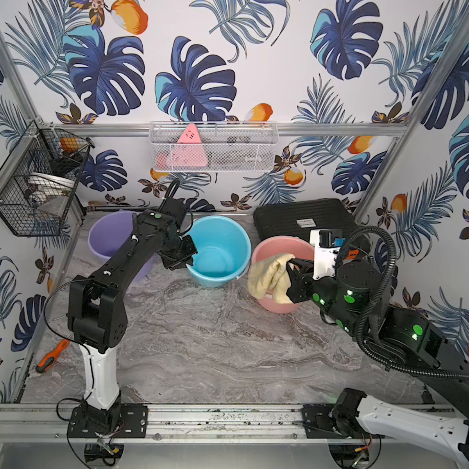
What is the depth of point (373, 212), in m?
1.177
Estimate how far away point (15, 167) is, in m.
0.805
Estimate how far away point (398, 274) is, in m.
1.017
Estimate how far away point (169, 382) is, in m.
0.827
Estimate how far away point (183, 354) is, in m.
0.875
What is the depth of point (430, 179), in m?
0.870
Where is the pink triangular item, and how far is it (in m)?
(188, 154), 0.890 m
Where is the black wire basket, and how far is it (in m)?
(31, 194), 0.855 m
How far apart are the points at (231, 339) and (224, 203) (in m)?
0.585
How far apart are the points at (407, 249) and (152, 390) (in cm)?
91.9
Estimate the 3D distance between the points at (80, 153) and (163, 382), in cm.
76.2
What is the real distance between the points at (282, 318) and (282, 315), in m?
0.011
